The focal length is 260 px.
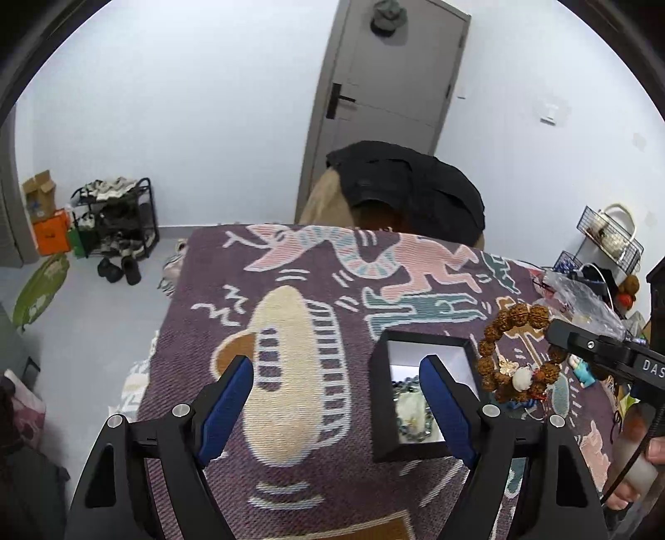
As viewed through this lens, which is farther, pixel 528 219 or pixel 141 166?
pixel 141 166

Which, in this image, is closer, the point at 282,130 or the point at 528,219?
the point at 528,219

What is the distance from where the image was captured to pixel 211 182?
1389 millimetres

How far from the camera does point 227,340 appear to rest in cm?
25.7

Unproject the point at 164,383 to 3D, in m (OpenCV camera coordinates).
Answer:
(-0.159, 0.088, 0.189)

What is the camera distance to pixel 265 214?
1.64 metres

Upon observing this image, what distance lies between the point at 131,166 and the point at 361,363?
181.0cm

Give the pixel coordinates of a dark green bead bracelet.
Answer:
[409, 405]

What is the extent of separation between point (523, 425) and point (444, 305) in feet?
1.11

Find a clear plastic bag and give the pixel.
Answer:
(582, 299)

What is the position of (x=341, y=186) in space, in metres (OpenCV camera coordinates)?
(0.015, -0.244, 0.575)

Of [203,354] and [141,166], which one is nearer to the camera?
[203,354]

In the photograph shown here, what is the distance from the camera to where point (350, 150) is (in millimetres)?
604

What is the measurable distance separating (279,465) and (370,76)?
1.72 m

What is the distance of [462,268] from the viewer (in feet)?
1.56

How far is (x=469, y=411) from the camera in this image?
73 millimetres

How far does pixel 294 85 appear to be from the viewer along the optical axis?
43.49 inches

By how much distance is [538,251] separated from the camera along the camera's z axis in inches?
33.28

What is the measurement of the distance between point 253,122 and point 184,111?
446 mm

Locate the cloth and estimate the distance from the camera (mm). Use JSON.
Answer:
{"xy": [290, 316], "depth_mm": 304}

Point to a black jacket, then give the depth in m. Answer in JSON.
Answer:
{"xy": [407, 187], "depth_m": 0.610}
